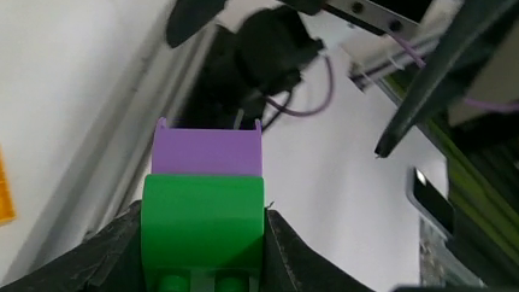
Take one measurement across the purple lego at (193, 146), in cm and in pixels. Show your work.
True size ≈ 3.3 cm
Endpoints: (153, 146), (260, 148)
Size in the image = √((260 − 153)² + (148 − 146)²) = 107 px
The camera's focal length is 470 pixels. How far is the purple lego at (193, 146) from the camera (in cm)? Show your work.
Depth = focal length × true size ÷ size in the image = 470 × 3.3 ÷ 107 = 14.5 cm
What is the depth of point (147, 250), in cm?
12.3
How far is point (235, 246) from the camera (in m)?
0.122
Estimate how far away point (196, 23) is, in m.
0.204
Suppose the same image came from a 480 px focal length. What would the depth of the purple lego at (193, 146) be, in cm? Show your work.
Depth = focal length × true size ÷ size in the image = 480 × 3.3 ÷ 107 = 14.8 cm
